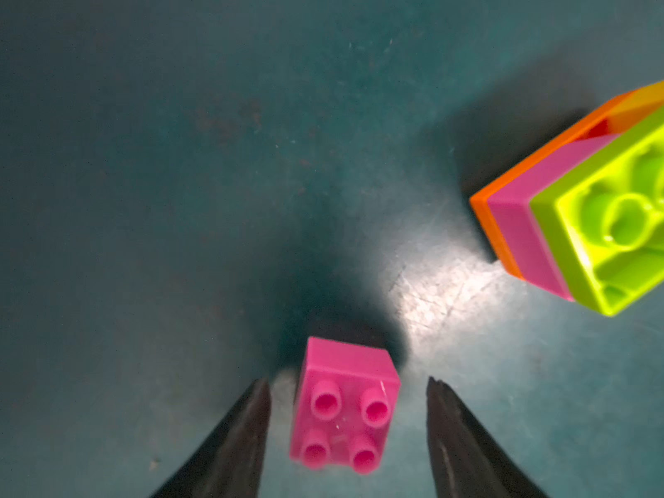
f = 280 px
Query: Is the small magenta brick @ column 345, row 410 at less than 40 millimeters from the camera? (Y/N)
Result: N.
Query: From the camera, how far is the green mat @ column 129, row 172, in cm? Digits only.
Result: 9.2
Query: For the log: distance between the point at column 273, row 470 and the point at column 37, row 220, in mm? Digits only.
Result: 115
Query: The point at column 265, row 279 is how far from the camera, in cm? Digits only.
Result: 9.9
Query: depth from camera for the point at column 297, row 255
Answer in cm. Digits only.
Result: 9.8
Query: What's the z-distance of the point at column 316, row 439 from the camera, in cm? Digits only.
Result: 8.5
